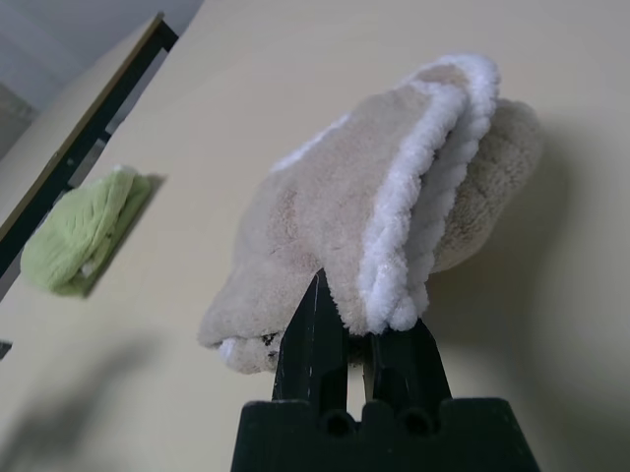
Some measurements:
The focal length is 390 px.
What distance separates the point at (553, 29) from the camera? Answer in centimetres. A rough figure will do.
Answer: 20 centimetres
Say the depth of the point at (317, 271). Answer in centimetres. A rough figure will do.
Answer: 11 centimetres
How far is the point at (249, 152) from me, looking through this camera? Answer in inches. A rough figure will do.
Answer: 14 inches
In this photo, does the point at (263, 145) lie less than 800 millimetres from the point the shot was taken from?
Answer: yes
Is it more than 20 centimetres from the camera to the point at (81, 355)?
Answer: yes
